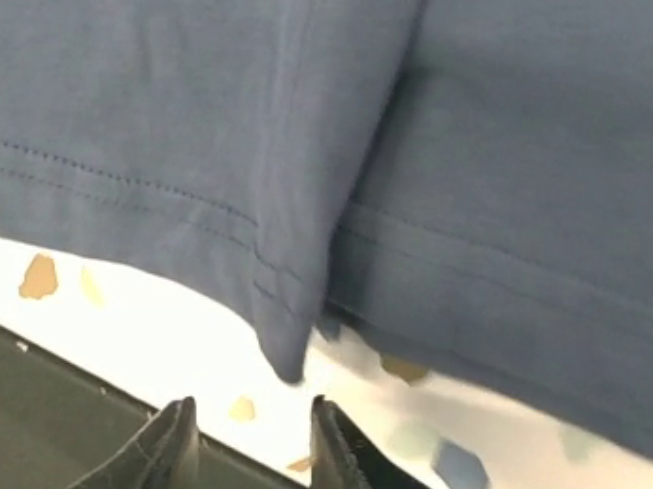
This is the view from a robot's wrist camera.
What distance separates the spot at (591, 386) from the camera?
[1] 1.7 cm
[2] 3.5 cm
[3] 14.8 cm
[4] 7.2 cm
[3]
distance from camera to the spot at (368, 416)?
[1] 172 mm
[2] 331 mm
[1]
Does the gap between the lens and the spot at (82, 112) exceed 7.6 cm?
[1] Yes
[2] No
[1]
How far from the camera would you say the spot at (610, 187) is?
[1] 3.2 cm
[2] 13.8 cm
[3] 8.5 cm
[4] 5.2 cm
[2]
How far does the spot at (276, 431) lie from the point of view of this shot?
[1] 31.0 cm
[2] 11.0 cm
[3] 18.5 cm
[3]
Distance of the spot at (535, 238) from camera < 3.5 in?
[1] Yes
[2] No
[2]
